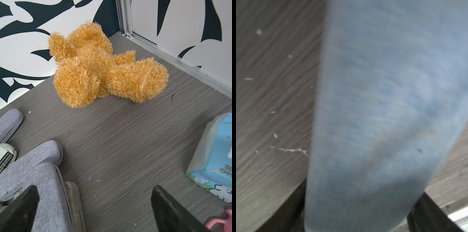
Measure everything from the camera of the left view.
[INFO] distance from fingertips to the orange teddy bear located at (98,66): 237mm
